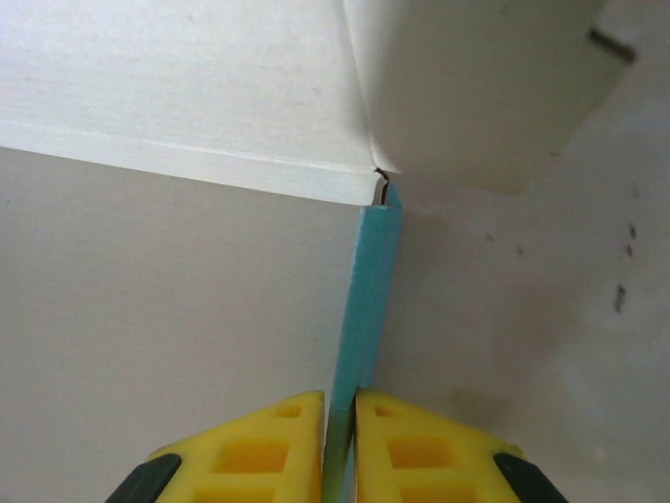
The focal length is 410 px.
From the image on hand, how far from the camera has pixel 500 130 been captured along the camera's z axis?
0.099 metres

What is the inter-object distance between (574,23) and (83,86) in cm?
13.5

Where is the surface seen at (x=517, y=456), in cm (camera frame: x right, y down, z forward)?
(2.8, 3.1, 6.3)

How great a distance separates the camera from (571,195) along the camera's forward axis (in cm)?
9.8

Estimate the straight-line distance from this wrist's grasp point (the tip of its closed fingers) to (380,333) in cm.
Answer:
2.3

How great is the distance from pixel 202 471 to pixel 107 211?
0.095 meters

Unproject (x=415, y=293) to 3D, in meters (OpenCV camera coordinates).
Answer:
(0.021, 0.010, 0.107)

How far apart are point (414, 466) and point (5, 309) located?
0.140 meters

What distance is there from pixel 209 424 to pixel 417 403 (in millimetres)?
61

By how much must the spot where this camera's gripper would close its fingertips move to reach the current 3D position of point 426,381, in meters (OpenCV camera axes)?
(0.023, -0.003, 0.014)

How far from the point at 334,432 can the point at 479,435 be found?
0.105ft

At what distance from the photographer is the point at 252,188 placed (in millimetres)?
115

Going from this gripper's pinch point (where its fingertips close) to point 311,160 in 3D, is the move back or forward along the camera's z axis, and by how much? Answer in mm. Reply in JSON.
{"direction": "forward", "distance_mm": 18}

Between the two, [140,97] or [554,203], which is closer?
[554,203]

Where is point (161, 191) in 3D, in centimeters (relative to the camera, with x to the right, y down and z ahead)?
(-5.1, -1.9, 12.1)

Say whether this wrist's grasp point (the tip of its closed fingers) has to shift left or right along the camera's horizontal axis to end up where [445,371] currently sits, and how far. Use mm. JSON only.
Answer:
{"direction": "right", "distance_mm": 28}

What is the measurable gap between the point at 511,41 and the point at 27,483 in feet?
0.642

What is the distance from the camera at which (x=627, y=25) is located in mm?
94

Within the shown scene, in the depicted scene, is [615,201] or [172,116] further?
[172,116]

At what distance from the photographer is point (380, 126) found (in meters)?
0.105

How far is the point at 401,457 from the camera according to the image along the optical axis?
0.233 ft

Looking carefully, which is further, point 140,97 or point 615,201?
point 140,97

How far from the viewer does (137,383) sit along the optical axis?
0.126 m

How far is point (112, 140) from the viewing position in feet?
0.407

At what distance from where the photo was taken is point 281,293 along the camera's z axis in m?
0.115
